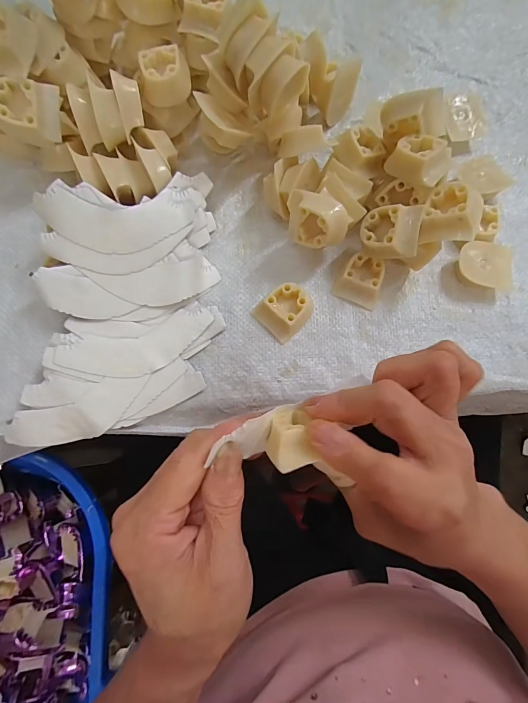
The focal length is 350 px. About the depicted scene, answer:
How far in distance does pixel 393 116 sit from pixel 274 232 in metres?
0.120

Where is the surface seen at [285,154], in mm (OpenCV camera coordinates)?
(17, -157, 279)

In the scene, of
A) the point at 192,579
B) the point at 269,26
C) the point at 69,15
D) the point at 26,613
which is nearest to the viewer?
the point at 192,579

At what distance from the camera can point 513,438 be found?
38.40 inches

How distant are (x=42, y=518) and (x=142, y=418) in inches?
8.97

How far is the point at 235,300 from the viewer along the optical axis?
0.958 ft

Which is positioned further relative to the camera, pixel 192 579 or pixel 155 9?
pixel 155 9

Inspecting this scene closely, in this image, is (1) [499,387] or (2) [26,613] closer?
(1) [499,387]

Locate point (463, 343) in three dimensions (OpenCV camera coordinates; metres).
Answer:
(0.165, -0.006, 0.289)

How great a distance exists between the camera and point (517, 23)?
0.362 m

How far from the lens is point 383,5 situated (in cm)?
35.5

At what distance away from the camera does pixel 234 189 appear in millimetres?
309

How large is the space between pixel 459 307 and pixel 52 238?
32.7 cm

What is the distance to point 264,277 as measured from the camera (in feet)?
0.977

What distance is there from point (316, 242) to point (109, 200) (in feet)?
0.519

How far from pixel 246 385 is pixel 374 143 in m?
0.219

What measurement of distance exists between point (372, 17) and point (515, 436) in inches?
40.73

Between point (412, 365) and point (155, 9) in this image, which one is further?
point (155, 9)

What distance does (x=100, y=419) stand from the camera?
0.260m

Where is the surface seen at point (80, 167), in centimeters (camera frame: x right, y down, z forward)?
(-13.8, -13.8, 26.2)

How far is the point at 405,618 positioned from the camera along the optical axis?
0.262 meters

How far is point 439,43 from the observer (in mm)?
344

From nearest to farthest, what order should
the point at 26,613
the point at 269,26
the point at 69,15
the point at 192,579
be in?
1. the point at 192,579
2. the point at 269,26
3. the point at 69,15
4. the point at 26,613
